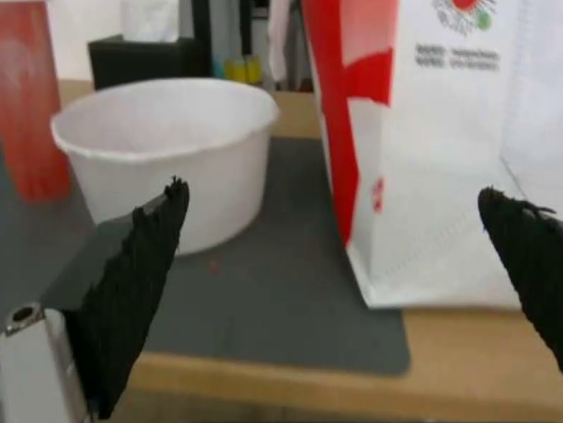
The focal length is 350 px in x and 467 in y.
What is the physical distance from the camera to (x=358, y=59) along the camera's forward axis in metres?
0.25

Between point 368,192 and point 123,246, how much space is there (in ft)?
0.69

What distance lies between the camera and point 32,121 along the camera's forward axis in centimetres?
40.7

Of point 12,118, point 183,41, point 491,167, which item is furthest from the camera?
point 183,41

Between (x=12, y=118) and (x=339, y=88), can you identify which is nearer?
(x=339, y=88)

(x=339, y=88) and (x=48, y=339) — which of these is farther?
(x=339, y=88)

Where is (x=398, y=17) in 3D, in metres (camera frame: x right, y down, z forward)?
(0.079, -0.098, 0.226)

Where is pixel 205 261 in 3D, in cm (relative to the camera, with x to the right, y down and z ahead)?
(-7.7, 3.8, 36.1)

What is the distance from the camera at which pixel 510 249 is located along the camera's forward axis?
10.1 cm

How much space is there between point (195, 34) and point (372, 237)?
847 mm

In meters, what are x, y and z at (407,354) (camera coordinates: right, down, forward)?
(0.100, 0.085, 0.274)

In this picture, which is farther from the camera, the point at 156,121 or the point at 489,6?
the point at 156,121

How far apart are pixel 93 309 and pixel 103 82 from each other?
2.507ft

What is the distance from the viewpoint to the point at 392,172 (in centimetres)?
25.7

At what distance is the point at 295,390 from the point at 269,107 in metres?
0.25

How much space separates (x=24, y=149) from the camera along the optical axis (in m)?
0.41

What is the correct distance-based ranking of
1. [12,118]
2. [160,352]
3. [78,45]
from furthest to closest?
[78,45] > [12,118] > [160,352]

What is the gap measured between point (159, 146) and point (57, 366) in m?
0.45

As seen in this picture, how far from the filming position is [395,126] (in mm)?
246

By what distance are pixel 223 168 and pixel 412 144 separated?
0.555 ft

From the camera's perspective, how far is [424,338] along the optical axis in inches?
11.24

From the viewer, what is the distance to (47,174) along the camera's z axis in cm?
43.6

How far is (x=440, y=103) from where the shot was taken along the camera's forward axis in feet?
0.78
